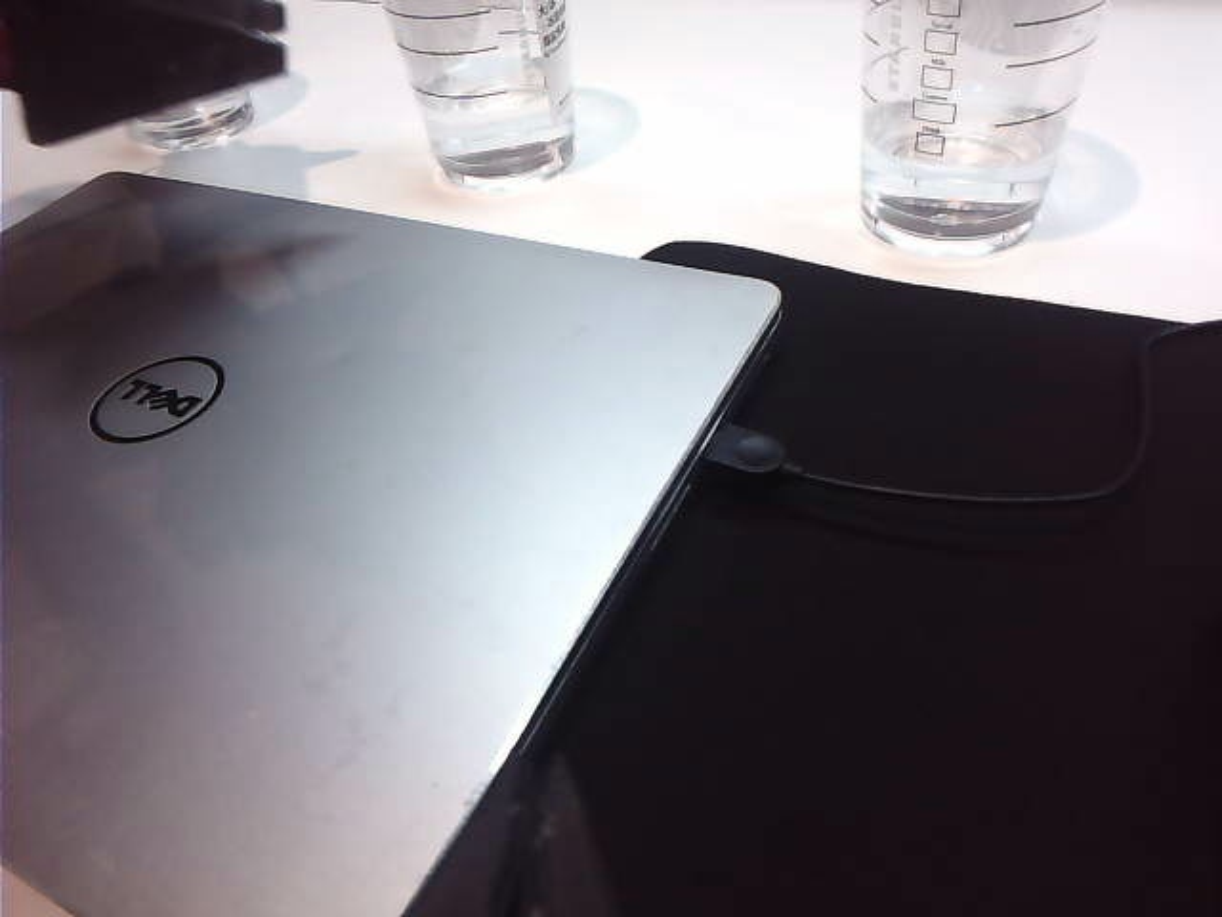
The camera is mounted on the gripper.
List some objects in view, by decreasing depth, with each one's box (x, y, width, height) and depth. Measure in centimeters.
clear measuring glass: [130, 88, 124, 63], 45.2 cm
clear measuring glass: [382, 0, 191, 185], 35.1 cm
clear measuring glass: [861, 0, 246, 254], 27.5 cm
black USB cable: [703, 319, 519, 189], 22.6 cm
silver Dell laptop: [0, 174, 779, 743], 21.9 cm
black desk mat: [412, 243, 810, 674], 18.7 cm

